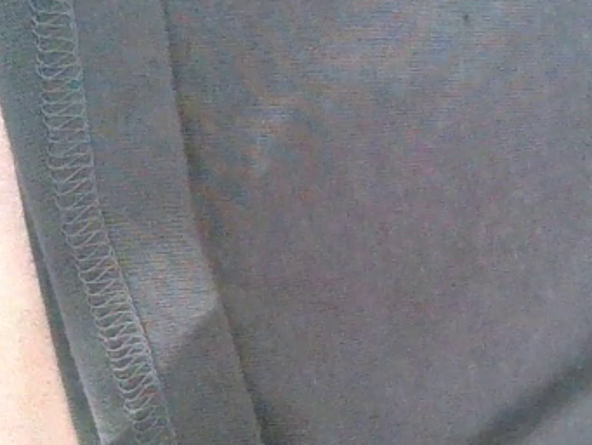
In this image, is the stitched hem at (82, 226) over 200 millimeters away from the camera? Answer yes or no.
No
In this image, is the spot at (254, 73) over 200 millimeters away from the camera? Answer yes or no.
No
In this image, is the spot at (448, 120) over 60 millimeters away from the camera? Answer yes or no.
Yes
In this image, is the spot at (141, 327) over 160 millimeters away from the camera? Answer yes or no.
No
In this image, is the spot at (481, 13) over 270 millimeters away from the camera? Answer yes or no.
No
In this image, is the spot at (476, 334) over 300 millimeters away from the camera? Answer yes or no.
No
